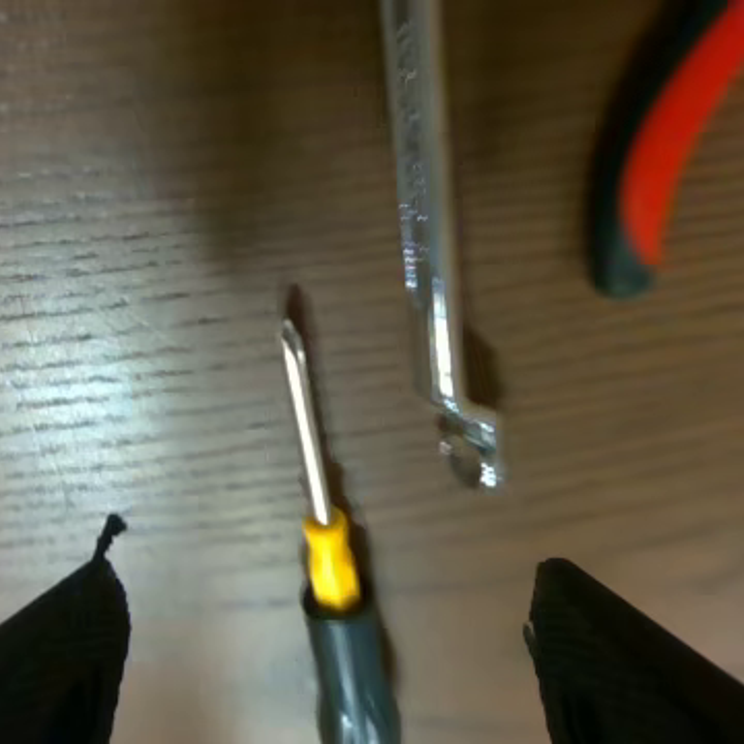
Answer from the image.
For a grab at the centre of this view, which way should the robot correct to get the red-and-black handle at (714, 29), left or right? Right
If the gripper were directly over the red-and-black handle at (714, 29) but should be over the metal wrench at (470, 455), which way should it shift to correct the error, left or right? Left
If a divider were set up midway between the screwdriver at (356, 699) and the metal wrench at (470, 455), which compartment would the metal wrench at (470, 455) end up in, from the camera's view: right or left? Right
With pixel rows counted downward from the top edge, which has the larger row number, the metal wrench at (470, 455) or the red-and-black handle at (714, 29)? The metal wrench
